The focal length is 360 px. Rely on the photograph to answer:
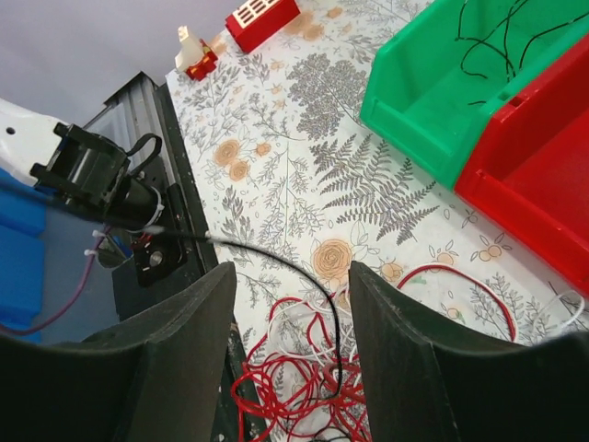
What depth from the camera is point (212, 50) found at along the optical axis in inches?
22.52

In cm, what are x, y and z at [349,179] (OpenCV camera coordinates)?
(5.5, -4.6, 36.5)

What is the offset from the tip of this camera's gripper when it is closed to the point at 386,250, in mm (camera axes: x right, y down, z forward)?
(82, 3, 168)

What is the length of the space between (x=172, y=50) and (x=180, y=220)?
36.2 centimetres

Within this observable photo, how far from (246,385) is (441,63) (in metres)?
0.35

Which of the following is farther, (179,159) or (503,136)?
(179,159)

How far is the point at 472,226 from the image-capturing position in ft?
0.96

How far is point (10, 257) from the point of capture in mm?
497

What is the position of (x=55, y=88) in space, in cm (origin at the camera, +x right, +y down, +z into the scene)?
(-40.9, -23.3, 61.1)

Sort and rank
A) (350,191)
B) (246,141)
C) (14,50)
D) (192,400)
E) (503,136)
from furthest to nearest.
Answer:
(14,50) → (246,141) → (350,191) → (503,136) → (192,400)

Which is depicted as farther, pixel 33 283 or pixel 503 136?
pixel 33 283

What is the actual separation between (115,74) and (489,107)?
2.033 feet

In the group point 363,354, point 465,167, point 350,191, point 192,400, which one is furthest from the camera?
point 350,191

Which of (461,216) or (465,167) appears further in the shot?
(461,216)

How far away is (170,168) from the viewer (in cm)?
50.7

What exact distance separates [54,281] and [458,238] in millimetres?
535

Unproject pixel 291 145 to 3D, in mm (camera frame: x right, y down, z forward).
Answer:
(-4, -91, 419)

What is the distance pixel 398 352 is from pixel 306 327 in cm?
25.2

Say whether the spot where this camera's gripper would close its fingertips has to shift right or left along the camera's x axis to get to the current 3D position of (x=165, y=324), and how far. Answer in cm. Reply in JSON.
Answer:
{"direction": "left", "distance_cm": 2.8}

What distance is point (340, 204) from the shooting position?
0.36 meters

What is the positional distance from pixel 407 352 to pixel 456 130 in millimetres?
309

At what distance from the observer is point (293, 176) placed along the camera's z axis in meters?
0.40

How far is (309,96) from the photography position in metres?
0.44

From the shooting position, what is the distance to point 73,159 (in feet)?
1.17

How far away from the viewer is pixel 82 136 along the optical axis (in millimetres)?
357

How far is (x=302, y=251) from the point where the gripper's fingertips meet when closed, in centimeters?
20.6

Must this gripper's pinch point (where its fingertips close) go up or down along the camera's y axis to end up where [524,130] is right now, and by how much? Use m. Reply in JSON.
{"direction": "up", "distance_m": 0.087}
